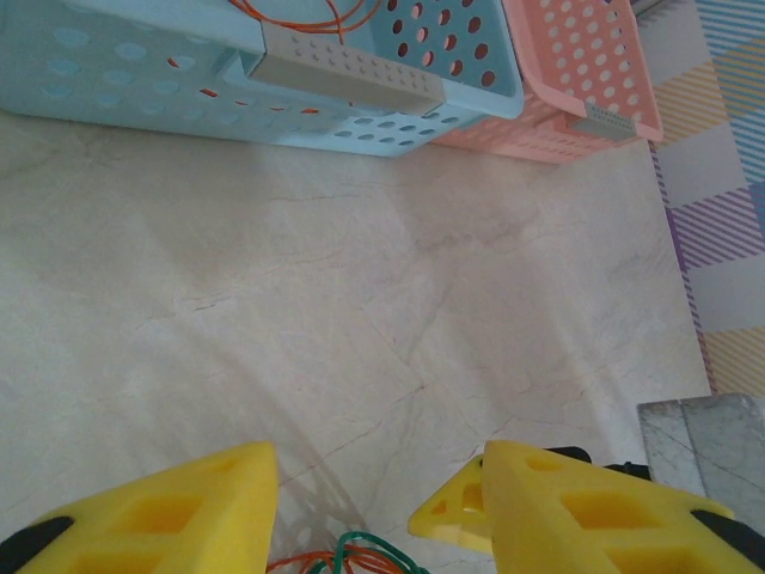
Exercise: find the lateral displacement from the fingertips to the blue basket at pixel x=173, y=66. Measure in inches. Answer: 2.5in left to line up with the blue basket at pixel x=173, y=66.
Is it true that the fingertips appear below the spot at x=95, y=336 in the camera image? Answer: Yes.
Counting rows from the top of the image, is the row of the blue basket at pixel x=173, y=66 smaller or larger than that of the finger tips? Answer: The row number is smaller for the blue basket at pixel x=173, y=66.
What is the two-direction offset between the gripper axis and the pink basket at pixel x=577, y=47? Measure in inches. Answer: In the end effector's frame, pointing the fingers straight at the pink basket at pixel x=577, y=47 calls for a shift of 6.9in right and 3.3in up.
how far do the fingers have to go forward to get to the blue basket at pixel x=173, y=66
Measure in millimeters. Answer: That'd be 92mm.
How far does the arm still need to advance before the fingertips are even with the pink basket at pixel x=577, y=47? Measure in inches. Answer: Still 15.2in.
